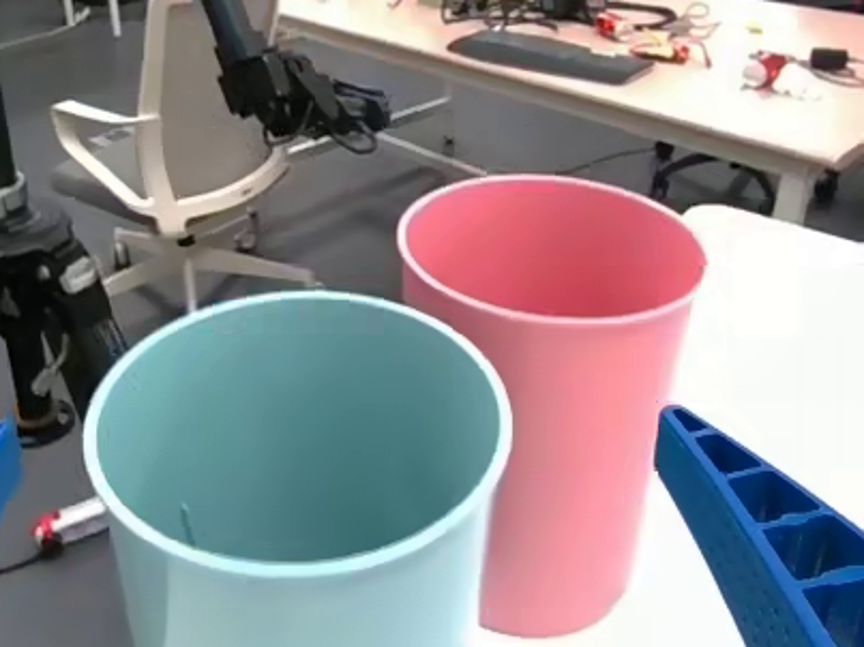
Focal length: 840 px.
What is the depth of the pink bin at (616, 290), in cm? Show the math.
Physical size ≈ 24.7 cm
Opposite edges: (531, 177), (628, 581)
Size in the image = √((628 − 531)² + (581 − 177)²) = 415 px
Distance = focal length × physical size ÷ size in the image = 840 × 24.7 ÷ 415 = 50.0 cm
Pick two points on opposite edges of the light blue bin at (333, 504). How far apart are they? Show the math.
Physical size ≈ 13.1 cm
Opposite edges: (123, 588), (479, 588)
Size in the image = 479 − 123 = 356 px
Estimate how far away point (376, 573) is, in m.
0.263
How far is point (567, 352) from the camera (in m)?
0.385
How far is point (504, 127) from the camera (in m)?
3.596
